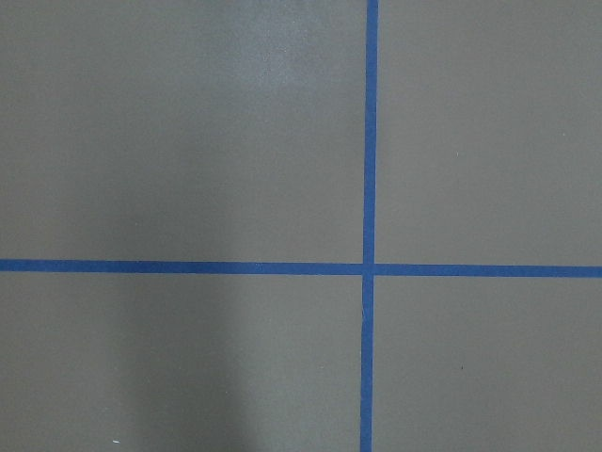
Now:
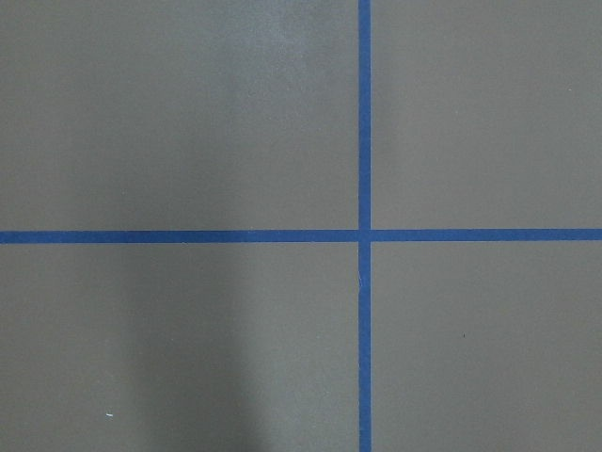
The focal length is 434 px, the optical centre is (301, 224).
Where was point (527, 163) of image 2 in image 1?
[524, 202]
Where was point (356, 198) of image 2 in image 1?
[361, 233]
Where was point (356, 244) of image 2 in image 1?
[360, 277]
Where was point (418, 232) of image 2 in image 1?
[419, 267]
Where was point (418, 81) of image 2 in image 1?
[421, 122]
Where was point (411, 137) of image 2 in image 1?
[414, 176]
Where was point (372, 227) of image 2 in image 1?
[376, 261]
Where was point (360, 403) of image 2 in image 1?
[361, 433]
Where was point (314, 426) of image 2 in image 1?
out of view
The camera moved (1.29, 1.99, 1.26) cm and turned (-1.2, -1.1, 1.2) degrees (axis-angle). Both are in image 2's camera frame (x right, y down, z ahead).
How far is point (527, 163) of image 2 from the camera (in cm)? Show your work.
Match in image 1: (524, 202)
Lens distortion: small
With the camera's turn undone = (524, 202) rotated by (1.2, 1.1, -1.2) degrees = (534, 188)
Parallax in y = 188 - 163 = 25 px
Pixels from centre = 188 - 224 = -36 px
Depth = (focal length · move down - pixels from centre · move ahead) / parallax = (434 · 1.99 - (-36) · 1.26) / 25 = (863.66 - (-45.36)) / 25 = 909.02 / 25 = 36.4 cm
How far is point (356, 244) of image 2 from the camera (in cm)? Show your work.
Match in image 1: (360, 277)
Lens distortion: small
With the camera's turn undone = (360, 277) rotated by (1.2, 1.1, -1.2) degrees = (369, 267)
Parallax in y = 267 - 244 = 23 px
Pixels from centre = 267 - 224 = 43 px
Depth = (focal length · move down - pixels from centre · move ahead) / parallax = (434 · 1.99 - 43 · 1.26) / 23 = (863.66 - 54.18) / 23 = 809.48 / 23 = 35.2 cm
